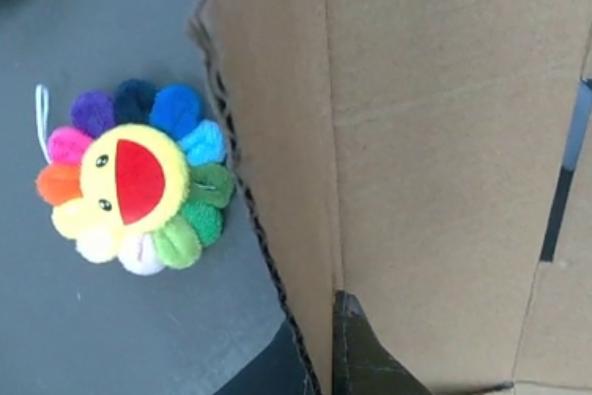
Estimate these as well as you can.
the rainbow-petalled flower toy est. width = 3 inches.
d(the box @ [378, 103], the rainbow-petalled flower toy @ [137, 183]) = 5 inches.
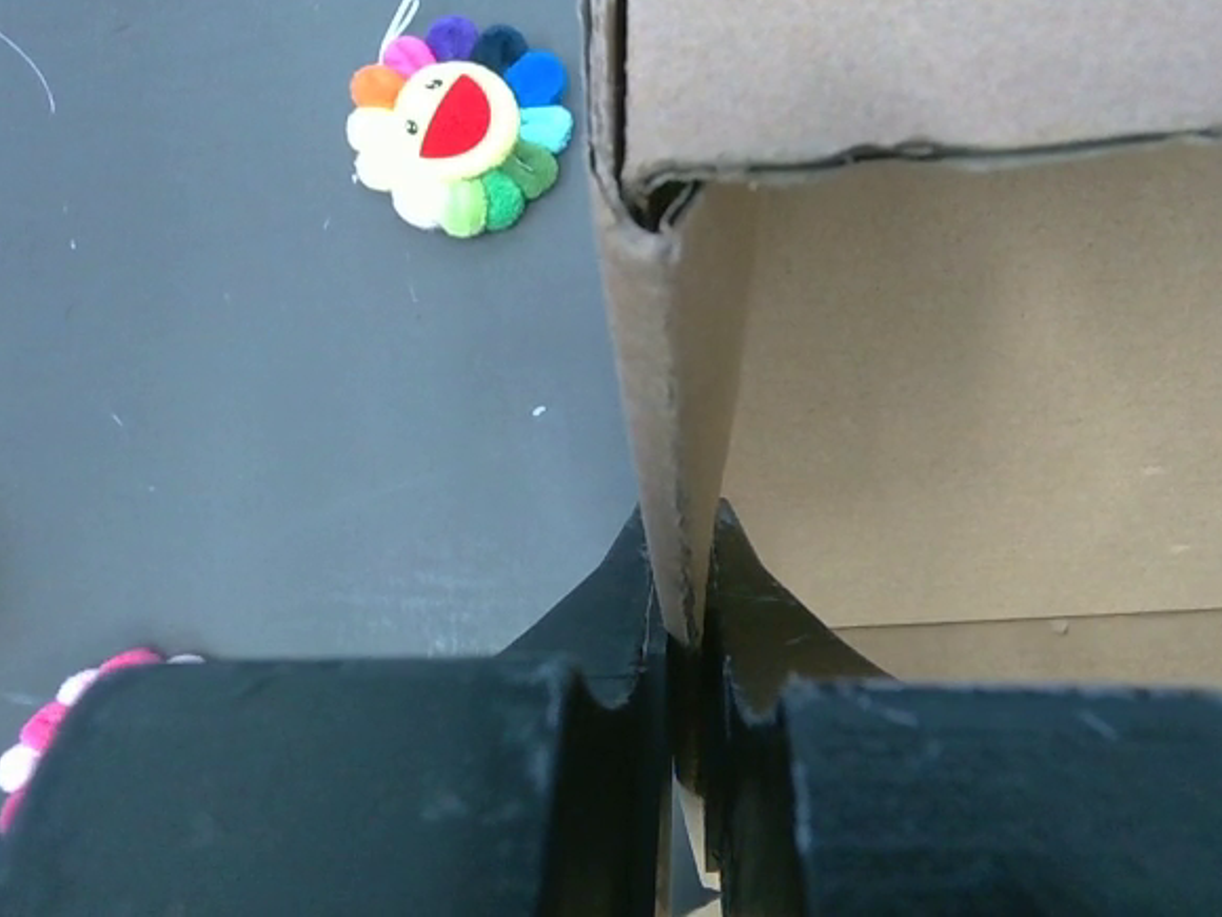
the smiling sunflower toy est. width = 3 inches.
